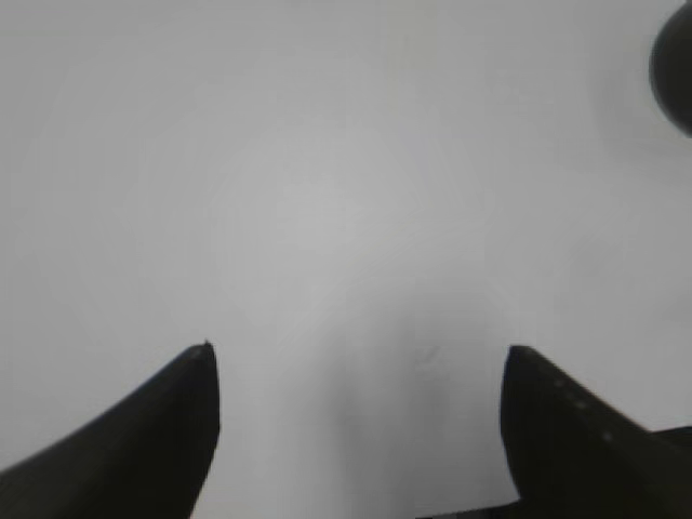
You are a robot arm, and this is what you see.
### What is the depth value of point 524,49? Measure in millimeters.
~336 millimeters

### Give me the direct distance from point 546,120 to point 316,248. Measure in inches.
~6.4 inches

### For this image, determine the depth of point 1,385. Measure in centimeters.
~32.9 centimeters

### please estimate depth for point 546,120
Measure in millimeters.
~327 millimeters

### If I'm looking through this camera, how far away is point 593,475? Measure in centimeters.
~7.9 centimeters

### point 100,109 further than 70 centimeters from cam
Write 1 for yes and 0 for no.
0

